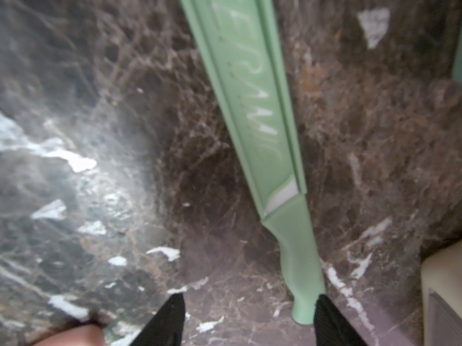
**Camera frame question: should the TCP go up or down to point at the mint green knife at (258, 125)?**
Shift up.

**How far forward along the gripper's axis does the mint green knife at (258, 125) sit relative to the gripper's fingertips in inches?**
The mint green knife at (258, 125): 0.2 in.

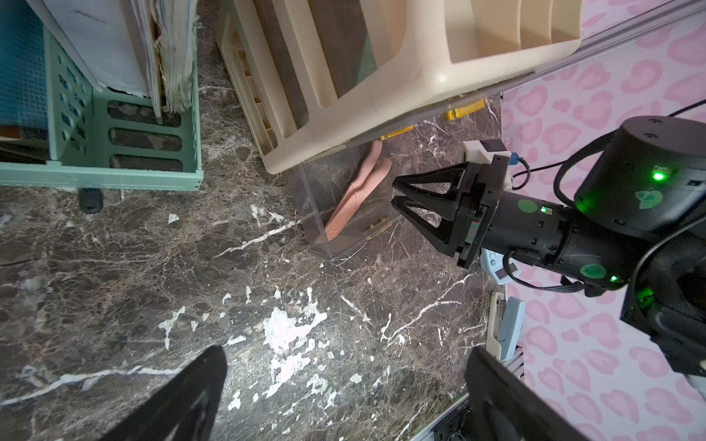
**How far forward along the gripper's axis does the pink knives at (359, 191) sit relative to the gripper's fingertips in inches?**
The pink knives at (359, 191): 11.3 in.

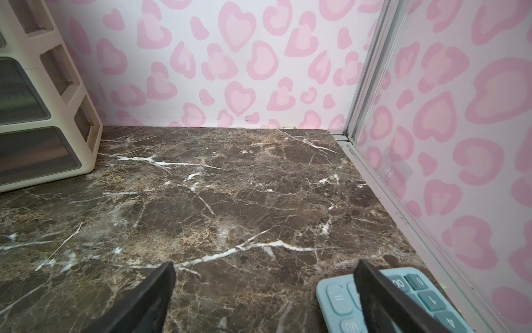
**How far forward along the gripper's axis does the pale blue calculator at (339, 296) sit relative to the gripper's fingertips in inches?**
The pale blue calculator at (339, 296): 1.7 in.

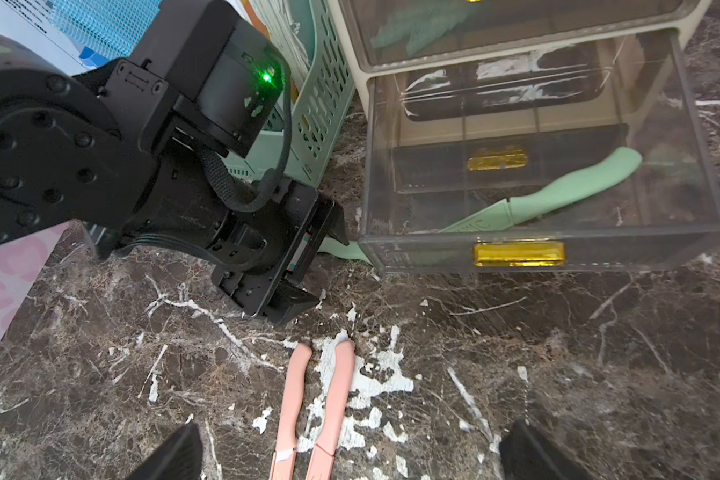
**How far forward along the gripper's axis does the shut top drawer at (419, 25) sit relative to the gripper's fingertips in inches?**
The shut top drawer at (419, 25): 7.4 in.

